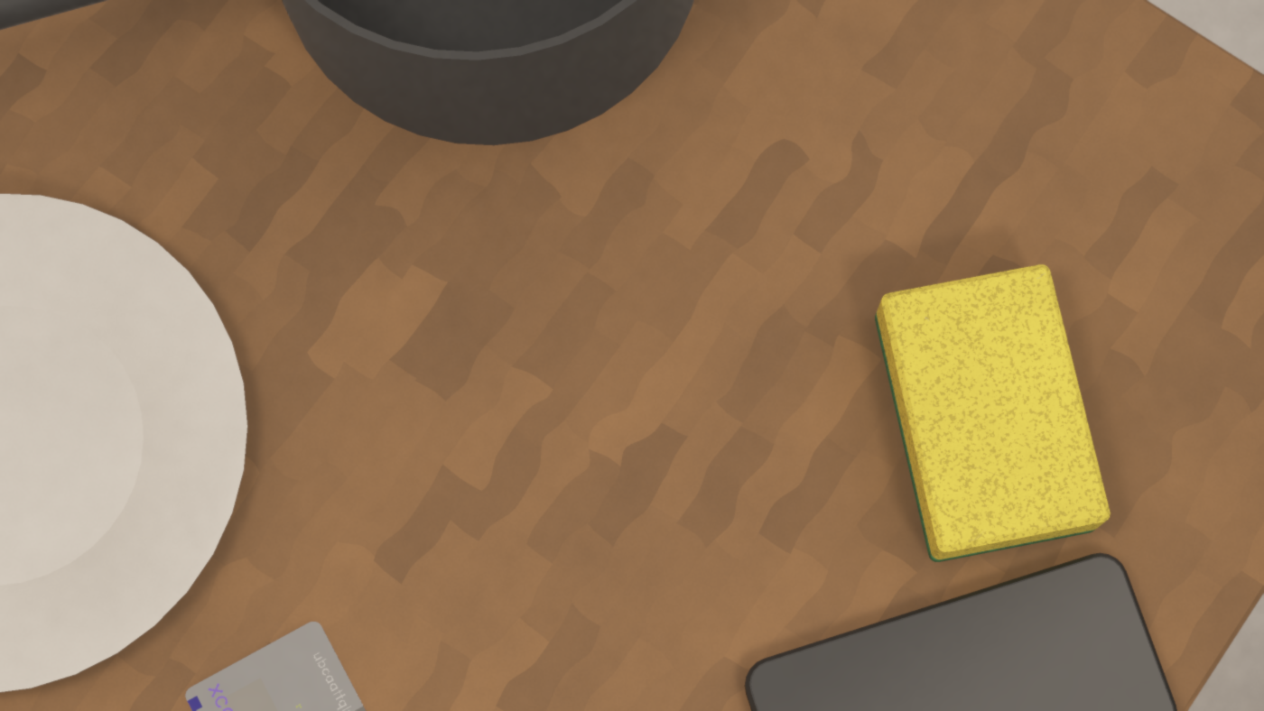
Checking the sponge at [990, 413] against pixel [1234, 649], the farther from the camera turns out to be pixel [1234, 649].
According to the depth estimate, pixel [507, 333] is 33.0 inches from the camera.
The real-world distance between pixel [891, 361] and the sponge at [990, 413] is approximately 1.6 inches.
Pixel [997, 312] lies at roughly 32.0 inches from the camera.
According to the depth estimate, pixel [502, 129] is 33.0 inches from the camera.
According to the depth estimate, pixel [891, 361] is 32.2 inches from the camera.
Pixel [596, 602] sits 32.1 inches from the camera.
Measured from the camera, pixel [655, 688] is 31.8 inches away.
